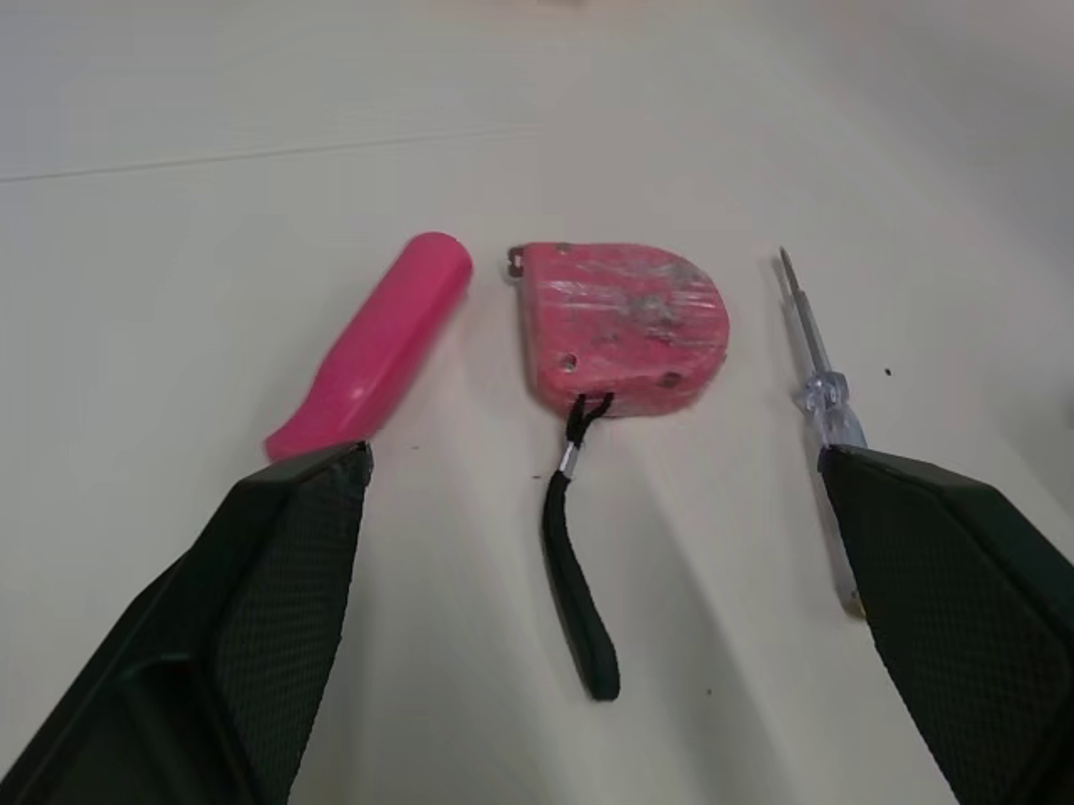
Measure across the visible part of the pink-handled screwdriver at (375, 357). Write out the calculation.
Actual size ≈ 2.1 cm
Endpoints: (341, 334), (412, 383)
Size in pixels = √((412 - 341)² + (383 - 334)²) = 86 px
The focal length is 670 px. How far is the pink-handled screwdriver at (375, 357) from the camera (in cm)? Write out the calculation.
Distance from the camera = focal length × actual size / size in pixels = 670 × 2.1 / 86 = 16.4 cm
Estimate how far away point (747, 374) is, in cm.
18.8
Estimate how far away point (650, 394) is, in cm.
17.5
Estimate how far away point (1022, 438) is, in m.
0.177
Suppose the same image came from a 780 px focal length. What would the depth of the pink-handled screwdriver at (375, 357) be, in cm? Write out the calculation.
Distance from the camera = focal length × actual size / size in pixels = 780 × 2.1 / 86 = 19.0 cm
